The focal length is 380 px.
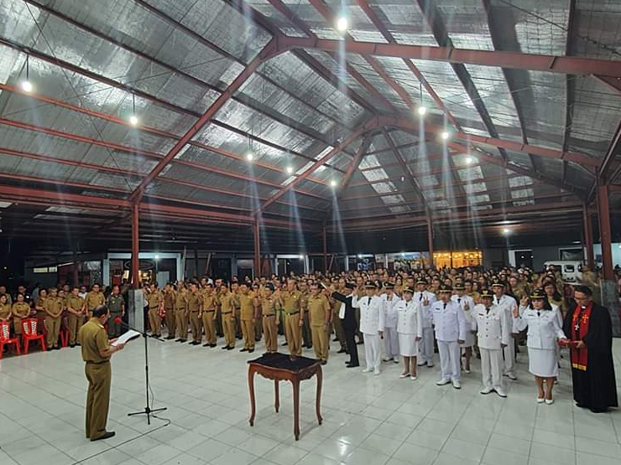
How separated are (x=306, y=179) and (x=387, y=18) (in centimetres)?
1056

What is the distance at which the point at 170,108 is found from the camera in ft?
32.1

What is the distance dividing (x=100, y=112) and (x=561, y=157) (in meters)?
11.6

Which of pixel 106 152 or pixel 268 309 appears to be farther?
pixel 106 152

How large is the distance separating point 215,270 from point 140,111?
14603 mm

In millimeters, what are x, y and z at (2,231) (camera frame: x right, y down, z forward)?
(-11946, -30, 14025)

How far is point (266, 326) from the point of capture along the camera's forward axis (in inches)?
326

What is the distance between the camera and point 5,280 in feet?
51.2

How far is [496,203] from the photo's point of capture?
1823cm

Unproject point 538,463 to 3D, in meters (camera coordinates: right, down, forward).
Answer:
(2.10, 2.16, 3.72)

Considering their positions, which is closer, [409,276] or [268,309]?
[268,309]

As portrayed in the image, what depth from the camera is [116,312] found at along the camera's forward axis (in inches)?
428

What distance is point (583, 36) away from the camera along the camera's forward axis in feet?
16.8

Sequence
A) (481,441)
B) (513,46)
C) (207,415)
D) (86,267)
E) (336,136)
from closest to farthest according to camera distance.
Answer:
(481,441) < (207,415) < (513,46) < (336,136) < (86,267)

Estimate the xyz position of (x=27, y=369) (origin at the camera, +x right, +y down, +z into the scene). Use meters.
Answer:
(-5.82, 2.82, 7.42)

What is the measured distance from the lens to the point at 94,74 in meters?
8.06

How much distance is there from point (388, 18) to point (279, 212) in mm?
12847

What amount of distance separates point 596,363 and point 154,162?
11.1 metres

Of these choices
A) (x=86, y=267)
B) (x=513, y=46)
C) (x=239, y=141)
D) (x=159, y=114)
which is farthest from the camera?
(x=86, y=267)

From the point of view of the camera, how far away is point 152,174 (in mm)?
11441

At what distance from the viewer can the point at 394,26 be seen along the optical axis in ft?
22.3

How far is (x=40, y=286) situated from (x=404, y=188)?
54.1ft
